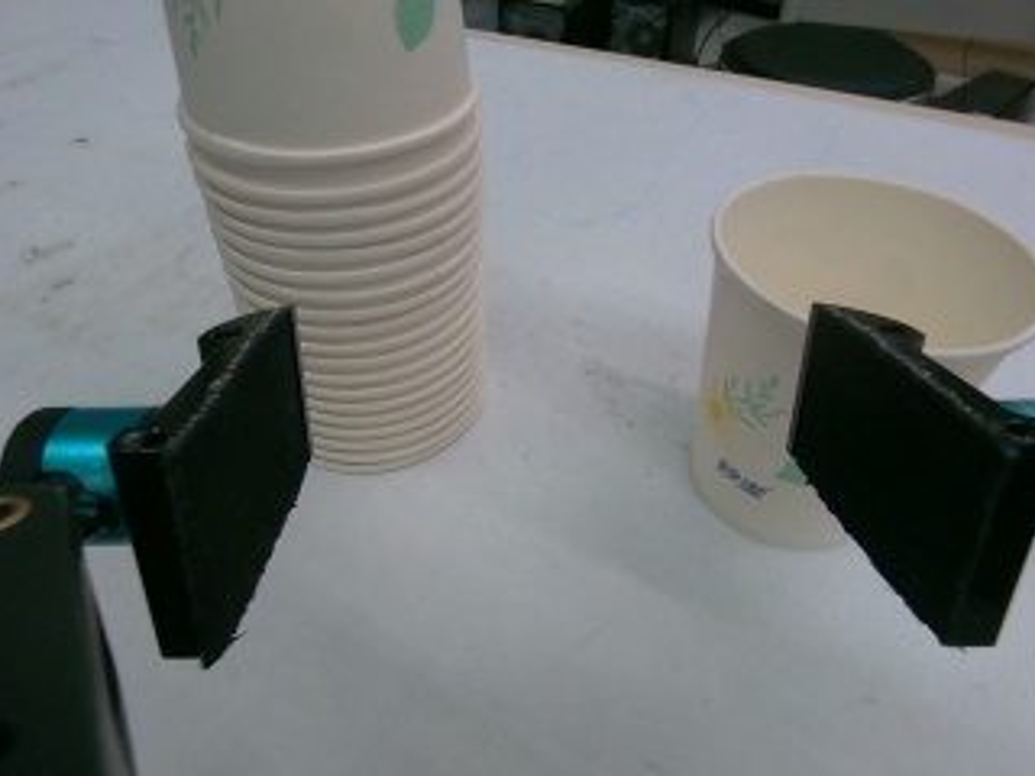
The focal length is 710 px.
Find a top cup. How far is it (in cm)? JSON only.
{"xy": [315, 75], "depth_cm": 13.7}
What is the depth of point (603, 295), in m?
0.277
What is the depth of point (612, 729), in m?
0.160
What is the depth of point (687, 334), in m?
0.261
